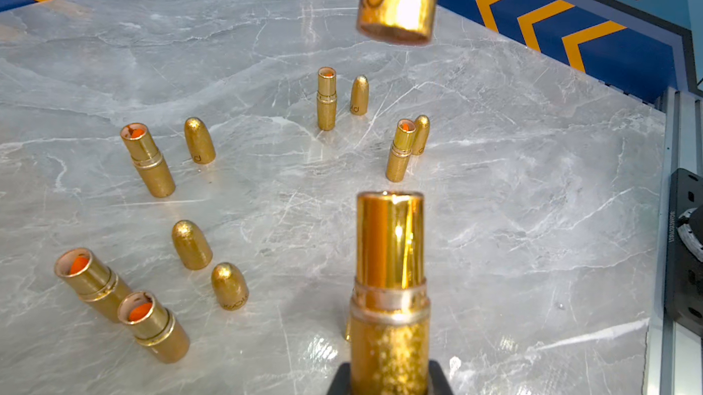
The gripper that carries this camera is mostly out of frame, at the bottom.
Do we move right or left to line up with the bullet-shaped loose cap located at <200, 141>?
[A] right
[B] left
B
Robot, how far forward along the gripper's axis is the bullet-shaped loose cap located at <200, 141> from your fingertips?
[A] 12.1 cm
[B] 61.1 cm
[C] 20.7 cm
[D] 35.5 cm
C
